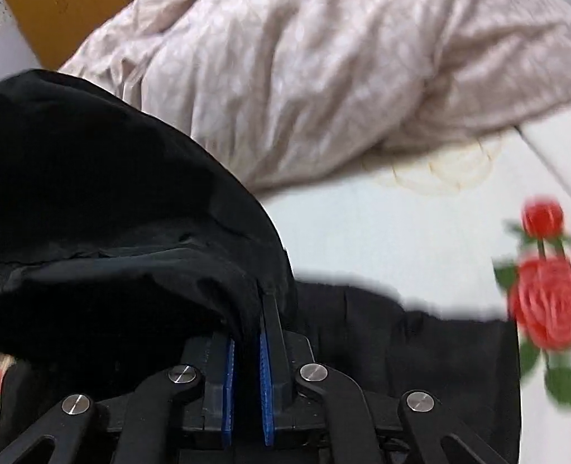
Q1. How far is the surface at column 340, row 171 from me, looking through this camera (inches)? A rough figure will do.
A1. 17in

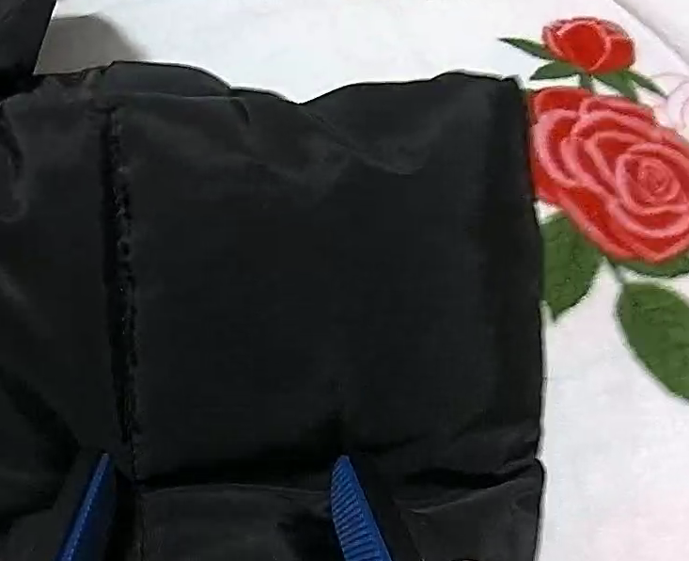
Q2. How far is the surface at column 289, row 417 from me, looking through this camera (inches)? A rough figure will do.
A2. 5in

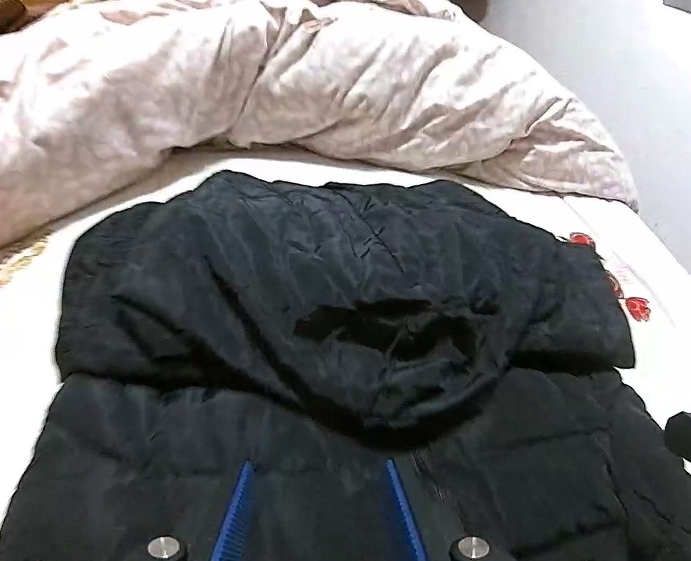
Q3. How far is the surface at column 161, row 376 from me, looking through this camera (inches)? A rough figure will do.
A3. 9in

